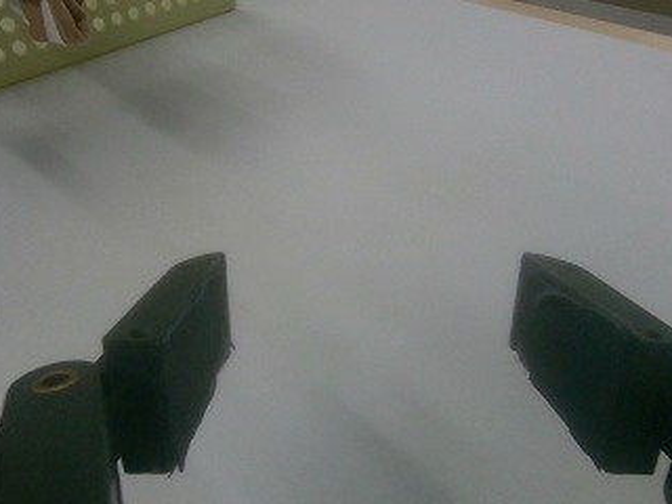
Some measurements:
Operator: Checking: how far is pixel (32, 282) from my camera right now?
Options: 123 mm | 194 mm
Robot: 194 mm
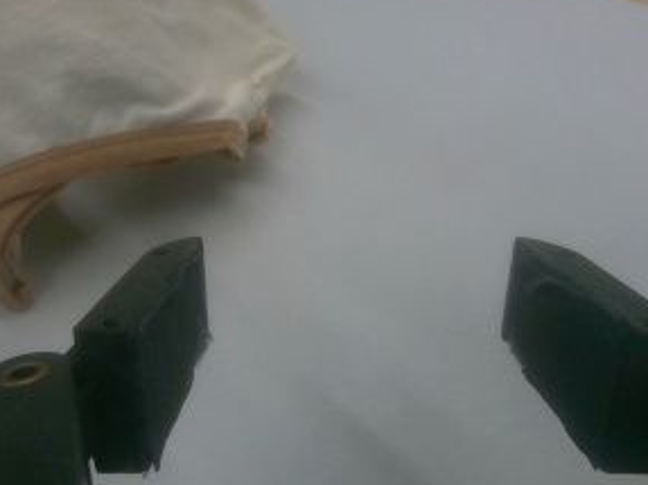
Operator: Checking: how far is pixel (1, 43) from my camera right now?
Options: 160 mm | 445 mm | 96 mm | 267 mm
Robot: 160 mm
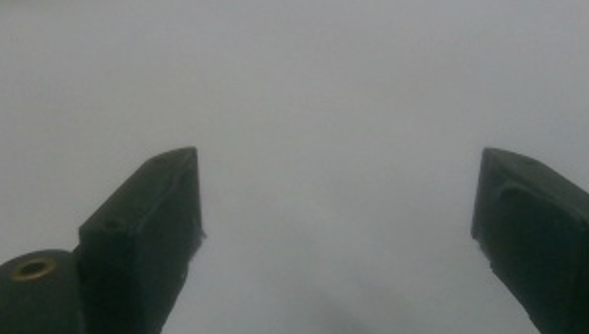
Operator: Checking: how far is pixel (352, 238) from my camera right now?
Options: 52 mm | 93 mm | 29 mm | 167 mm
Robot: 167 mm
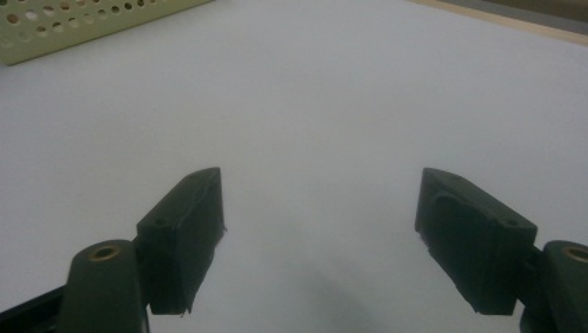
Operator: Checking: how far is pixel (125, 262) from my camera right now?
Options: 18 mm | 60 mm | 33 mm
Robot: 60 mm
